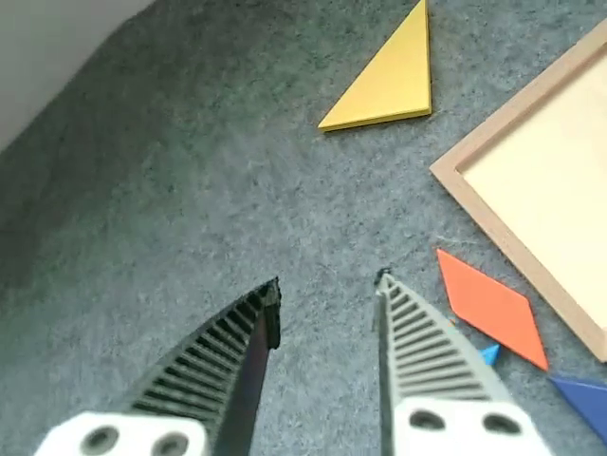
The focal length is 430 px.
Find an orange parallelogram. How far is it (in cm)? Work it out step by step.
Location: (494, 306)
Endpoints: (479, 330), (506, 287)
Apparent size = √((506 - 479)² + (330 - 287)²) = 51 px
Physical size ≈ 2.5 cm
Depth = focal length × physical size / apparent size = 430 × 2.5 / 51 = 21.1 cm
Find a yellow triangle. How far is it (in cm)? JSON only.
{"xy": [392, 76], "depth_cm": 25.4}
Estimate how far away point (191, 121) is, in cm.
32.6
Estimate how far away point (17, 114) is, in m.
0.405
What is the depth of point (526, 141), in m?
0.223
